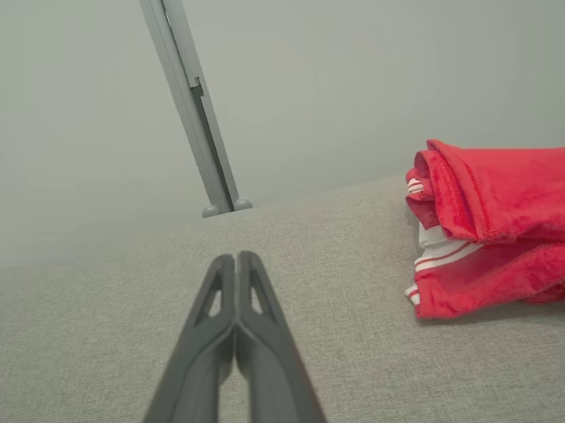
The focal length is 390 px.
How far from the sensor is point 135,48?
0.70m

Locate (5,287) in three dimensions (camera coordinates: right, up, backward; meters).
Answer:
(-0.356, -0.098, -0.448)

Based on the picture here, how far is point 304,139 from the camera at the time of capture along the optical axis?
795mm

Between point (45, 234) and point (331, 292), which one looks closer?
point (331, 292)

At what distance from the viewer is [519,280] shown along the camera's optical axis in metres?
0.25

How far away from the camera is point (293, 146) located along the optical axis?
799 millimetres

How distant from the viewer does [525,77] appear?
0.75 meters

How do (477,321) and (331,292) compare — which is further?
(331,292)

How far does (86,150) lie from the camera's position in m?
0.78

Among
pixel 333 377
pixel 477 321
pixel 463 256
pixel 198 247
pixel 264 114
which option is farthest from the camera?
pixel 264 114

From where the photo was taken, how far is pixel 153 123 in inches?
30.17

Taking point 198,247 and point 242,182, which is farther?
point 242,182

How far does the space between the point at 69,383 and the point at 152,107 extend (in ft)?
1.95

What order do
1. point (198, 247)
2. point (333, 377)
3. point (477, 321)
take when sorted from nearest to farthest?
point (333, 377)
point (477, 321)
point (198, 247)

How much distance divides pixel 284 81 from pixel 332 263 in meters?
0.49

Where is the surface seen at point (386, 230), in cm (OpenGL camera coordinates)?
(9.6, -1.8, -38.2)

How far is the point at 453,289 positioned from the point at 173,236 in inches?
12.54

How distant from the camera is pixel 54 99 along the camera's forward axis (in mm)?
730

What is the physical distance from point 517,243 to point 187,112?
0.64 m

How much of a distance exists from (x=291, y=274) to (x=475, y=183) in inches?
6.12

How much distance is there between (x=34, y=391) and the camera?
0.27 metres

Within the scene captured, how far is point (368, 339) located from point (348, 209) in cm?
19.6

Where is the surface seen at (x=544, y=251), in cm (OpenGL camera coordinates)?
(15.4, -2.4, -24.9)
